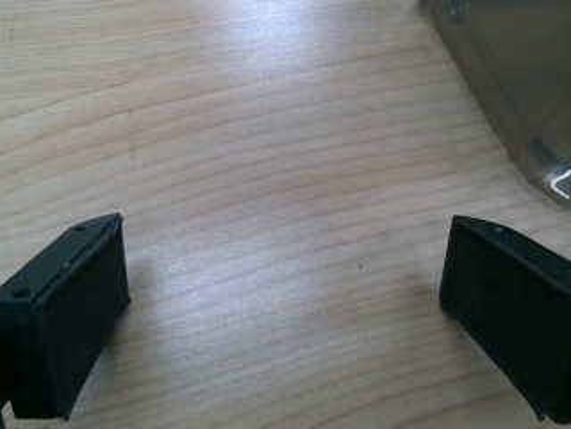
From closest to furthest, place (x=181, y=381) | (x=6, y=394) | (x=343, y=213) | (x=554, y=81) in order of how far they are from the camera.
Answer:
(x=6, y=394), (x=181, y=381), (x=343, y=213), (x=554, y=81)

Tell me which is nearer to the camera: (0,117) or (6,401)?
(6,401)

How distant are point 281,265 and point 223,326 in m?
0.022

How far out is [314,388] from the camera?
0.091 metres

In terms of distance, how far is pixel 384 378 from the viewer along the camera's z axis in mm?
94

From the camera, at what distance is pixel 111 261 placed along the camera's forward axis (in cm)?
7.8

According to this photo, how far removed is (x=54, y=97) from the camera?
0.125 metres

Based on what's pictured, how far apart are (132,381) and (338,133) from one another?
9.3cm

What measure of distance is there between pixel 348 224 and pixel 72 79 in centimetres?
10.7

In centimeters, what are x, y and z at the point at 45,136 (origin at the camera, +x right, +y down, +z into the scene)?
(-7.7, -2.5, 11.8)

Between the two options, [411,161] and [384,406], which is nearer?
[384,406]

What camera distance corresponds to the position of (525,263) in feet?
0.234

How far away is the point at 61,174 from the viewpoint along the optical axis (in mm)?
112

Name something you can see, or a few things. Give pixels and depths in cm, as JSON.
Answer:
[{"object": "container", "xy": [559, 99], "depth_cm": 14.0}]

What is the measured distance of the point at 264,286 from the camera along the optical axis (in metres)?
0.102

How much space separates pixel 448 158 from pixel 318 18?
0.248 ft

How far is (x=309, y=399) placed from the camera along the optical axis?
0.090 metres

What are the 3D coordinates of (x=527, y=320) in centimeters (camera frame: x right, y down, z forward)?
(4.2, 1.8, 7.1)
